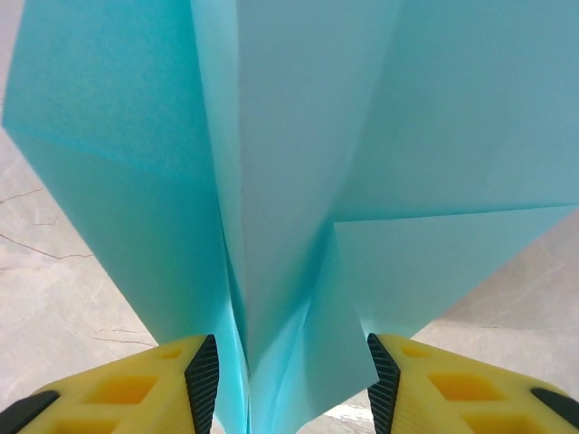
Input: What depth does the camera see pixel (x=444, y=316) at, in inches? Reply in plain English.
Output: About 4.1 inches from the camera.
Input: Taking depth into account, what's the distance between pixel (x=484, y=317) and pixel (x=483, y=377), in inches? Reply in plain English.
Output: That's roughly 1.6 inches.
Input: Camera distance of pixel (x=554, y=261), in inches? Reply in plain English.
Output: Pixel (x=554, y=261) sits about 3.7 inches away.
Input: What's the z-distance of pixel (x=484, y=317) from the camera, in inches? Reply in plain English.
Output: Depth: 4.0 inches.
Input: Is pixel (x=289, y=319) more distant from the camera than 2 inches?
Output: Yes
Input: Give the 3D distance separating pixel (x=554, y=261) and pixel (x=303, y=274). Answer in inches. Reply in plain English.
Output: roughly 2.7 inches
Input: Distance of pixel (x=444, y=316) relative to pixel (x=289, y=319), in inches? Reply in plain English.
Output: Best guess: 1.8 inches.
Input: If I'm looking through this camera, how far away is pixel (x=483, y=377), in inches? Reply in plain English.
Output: Depth: 2.6 inches.
